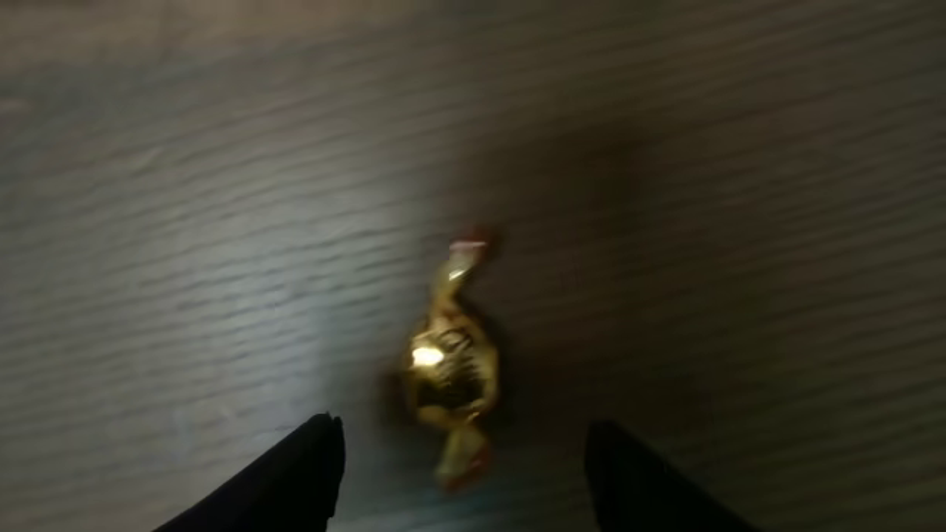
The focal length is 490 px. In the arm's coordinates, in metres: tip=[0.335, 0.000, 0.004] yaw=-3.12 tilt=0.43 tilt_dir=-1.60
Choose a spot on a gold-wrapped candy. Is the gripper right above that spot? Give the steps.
Gold-wrapped candy: pixel (451, 368)
Where the gripper would land: (471, 408)
Offset right in the image ≈ -0.005 m
Offset up in the image ≈ 0.009 m
Image right, in the arm's axes = (cos(yaw), sin(yaw)) = (cos(-3.12), sin(-3.12)) = (-1.000, -0.022)
Image up, in the arm's axes = (-sin(yaw), cos(yaw)) = (0.022, -1.000)
Move = offset right × image right + offset up × image up = -0.005 × (-1.000, -0.022) + 0.009 × (0.022, -1.000) = (0.005, -0.009) m
Target = tip + move = (0.335, 0.000) + (0.005, -0.009) = (0.340, -0.009) m
Distance to move = √(0.005² + (-0.009)²) = 0.010 m
Lined up (within 0.02 m)? 0.010 < 0.02, so yes
